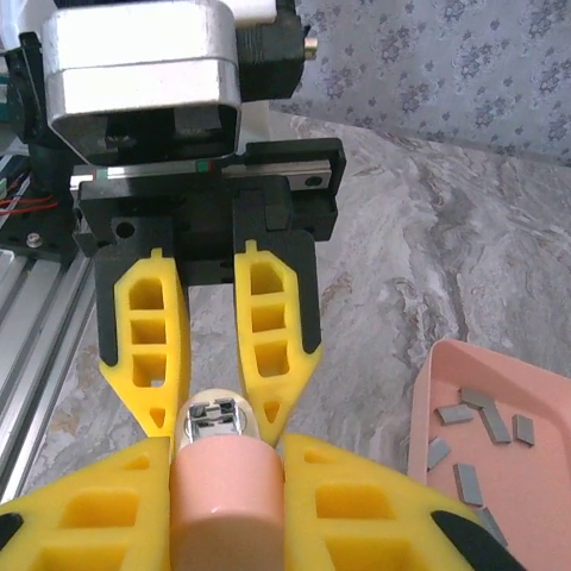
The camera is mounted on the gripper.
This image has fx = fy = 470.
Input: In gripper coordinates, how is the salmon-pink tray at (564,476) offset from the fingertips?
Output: Right by 9.8 inches, then down by 7.6 inches, then forward by 6.7 inches
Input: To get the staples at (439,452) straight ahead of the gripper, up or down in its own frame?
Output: Down
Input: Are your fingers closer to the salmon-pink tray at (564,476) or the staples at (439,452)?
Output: The staples
